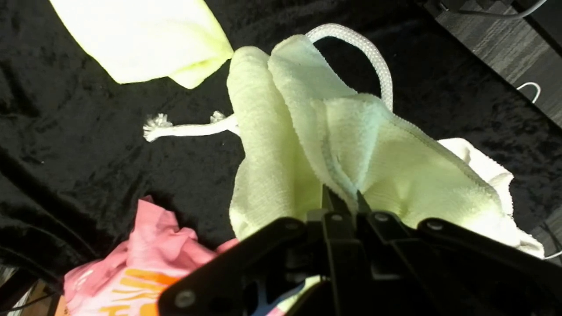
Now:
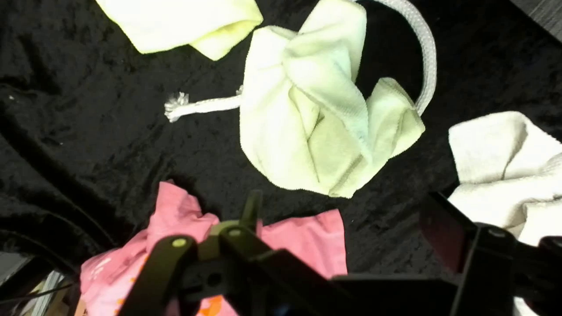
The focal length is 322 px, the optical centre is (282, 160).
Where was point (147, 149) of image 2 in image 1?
[126, 167]
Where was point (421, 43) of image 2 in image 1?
[379, 77]
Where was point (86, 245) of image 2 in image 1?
[68, 256]
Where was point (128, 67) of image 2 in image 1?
[106, 93]
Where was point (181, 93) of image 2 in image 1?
[159, 114]
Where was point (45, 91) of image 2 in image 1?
[25, 114]
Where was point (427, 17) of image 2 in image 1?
[384, 54]
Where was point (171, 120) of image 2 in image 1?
[149, 141]
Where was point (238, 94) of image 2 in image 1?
[213, 120]
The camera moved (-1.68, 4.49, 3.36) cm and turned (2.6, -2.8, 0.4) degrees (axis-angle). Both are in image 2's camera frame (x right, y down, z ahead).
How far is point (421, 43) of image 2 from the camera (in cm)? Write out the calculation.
Match in image 1: (379, 77)
Lens distortion: small
Without the rotation = (379, 77) rotated by (-2.6, 2.8, -0.4) degrees = (395, 90)
Shift in y = 90 − 43 = 47 px
Pixels from centre = 90 − 160 = -70 px
Depth = (focal length × move down − pixels from centre × move ahead) ÷ shift = (322 × 4.49 − (-70) × 3.36) ÷ 47 = (1445.78 − (-235.2)) ÷ 47 = 1680.98 ÷ 47 = 35.8 cm
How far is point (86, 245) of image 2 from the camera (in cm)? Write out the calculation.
Match in image 1: (68, 256)
Lens distortion: small
Without the rotation = (68, 256) rotated by (-2.6, 2.8, -0.4) degrees = (88, 270)
Shift in y = 270 − 245 = 25 px
Pixels from centre = 270 − 160 = 110 px
Depth = (focal length × move down − pixels from centre × move ahead) ÷ shift = (322 × 4.49 − 110 × 3.36) ÷ 25 = (1445.78 − 369.6) ÷ 25 = 1076.18 ÷ 25 = 43.0 cm
